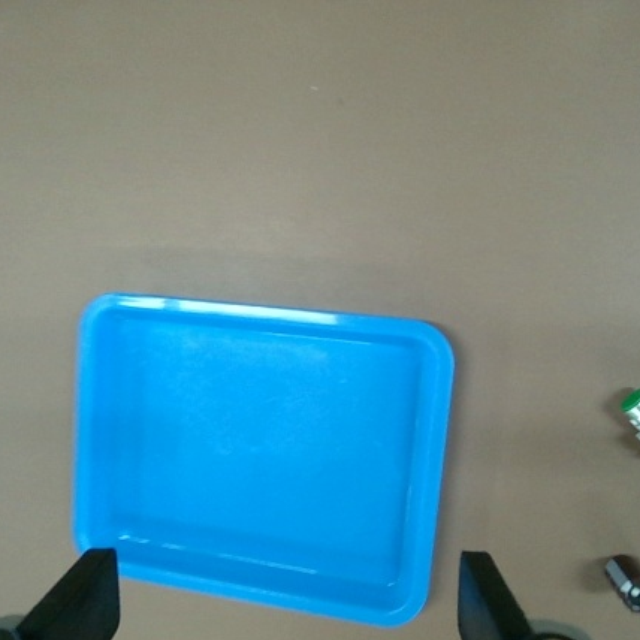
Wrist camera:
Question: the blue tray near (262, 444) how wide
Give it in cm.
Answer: Something like 33.2 cm.

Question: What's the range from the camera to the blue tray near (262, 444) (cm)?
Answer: Around 52.9 cm.

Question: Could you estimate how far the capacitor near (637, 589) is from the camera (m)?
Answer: Its depth is about 0.439 m.

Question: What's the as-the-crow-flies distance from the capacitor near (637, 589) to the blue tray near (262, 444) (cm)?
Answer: Close to 32.5 cm.

